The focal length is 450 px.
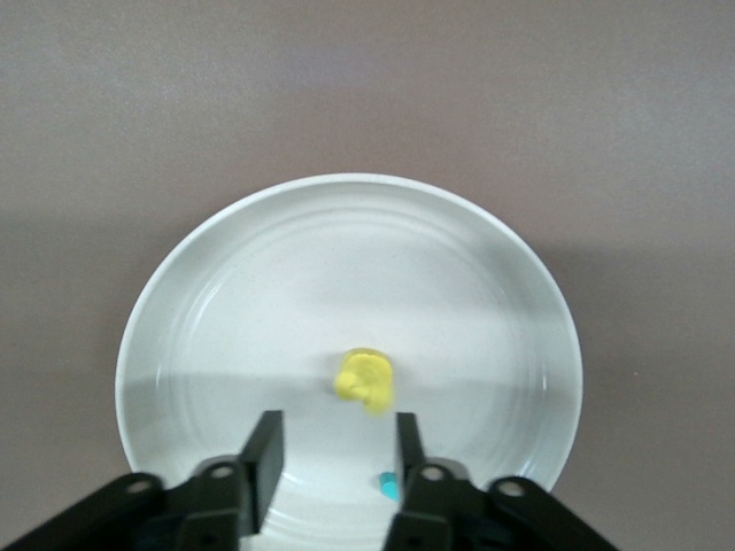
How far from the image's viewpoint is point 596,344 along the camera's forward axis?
0.705 feet

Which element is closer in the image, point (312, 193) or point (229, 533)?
point (229, 533)

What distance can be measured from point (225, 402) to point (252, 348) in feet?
0.098

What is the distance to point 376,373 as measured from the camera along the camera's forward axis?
7.94 inches

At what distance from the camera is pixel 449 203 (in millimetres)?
172

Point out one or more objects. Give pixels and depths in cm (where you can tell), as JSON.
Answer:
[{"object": "yellow letter", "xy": [365, 382], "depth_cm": 20.3}, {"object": "teal letter", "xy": [391, 486]}]

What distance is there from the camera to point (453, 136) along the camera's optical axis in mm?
192

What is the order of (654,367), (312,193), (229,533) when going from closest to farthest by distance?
(229,533) < (312,193) < (654,367)

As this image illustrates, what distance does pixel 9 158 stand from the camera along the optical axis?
7.30 inches

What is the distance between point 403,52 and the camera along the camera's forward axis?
0.183m

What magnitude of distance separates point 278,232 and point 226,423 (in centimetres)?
9.5

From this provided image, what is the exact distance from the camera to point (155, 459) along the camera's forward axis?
0.197 metres

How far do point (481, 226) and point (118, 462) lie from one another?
207mm

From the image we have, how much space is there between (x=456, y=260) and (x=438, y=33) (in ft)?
0.309

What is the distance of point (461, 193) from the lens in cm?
19.7

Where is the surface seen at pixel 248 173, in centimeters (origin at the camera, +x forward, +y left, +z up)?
(19.1, 5.2, 4.5)

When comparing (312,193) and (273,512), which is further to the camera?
(273,512)

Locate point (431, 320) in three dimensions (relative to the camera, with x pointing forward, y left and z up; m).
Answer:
(0.203, -0.028, -0.020)
